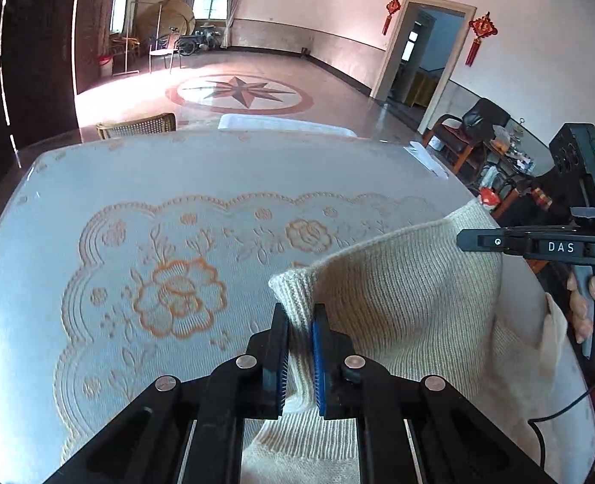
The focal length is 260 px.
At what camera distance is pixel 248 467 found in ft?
0.47

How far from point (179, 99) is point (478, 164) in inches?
146.93

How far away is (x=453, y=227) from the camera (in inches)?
7.80

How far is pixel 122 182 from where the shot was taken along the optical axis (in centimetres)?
31.2

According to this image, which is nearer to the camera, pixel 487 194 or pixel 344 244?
pixel 344 244

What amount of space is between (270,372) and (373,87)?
5.34 meters

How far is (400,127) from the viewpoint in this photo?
11.704 ft

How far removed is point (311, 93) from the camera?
3.53 metres

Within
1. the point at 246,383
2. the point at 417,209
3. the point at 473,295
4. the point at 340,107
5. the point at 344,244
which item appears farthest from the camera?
the point at 340,107

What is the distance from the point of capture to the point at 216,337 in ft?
0.70

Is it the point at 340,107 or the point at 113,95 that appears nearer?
the point at 113,95

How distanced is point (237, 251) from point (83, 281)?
175 millimetres

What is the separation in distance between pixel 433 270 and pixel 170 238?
0.853ft

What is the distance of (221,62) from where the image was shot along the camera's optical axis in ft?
12.93

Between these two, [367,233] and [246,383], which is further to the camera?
[367,233]

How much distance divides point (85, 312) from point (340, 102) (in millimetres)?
4047

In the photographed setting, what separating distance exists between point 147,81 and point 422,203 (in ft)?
13.48

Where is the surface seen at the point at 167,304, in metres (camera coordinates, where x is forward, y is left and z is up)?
(0.222, 0.120, -0.057)

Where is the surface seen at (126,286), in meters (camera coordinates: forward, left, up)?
(0.220, 0.168, -0.044)

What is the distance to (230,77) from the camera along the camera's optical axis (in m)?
3.36

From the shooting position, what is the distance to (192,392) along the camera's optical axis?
6.8 cm

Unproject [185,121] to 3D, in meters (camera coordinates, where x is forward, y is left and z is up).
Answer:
(2.185, 1.058, 1.138)

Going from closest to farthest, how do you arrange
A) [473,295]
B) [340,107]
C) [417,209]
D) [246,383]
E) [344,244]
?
[246,383], [473,295], [344,244], [417,209], [340,107]
